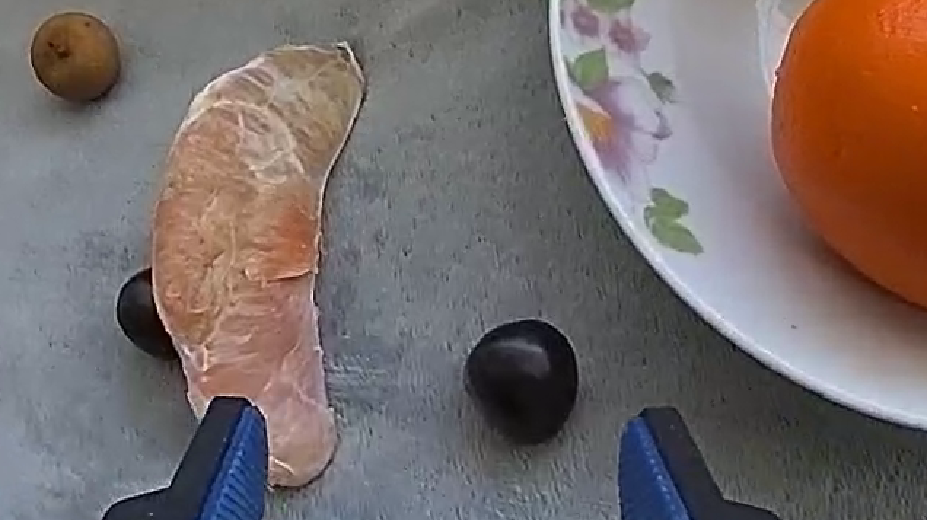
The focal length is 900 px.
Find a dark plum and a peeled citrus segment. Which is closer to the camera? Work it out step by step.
Dark plum: at (523, 379), depth ~ 16.8 cm
Peeled citrus segment: at (254, 226), depth ~ 19.6 cm
Compare the depths: 16.8 < 19.6
Answer: dark plum
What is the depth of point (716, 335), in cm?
17.6
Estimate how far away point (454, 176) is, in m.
0.211
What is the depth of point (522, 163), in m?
0.207
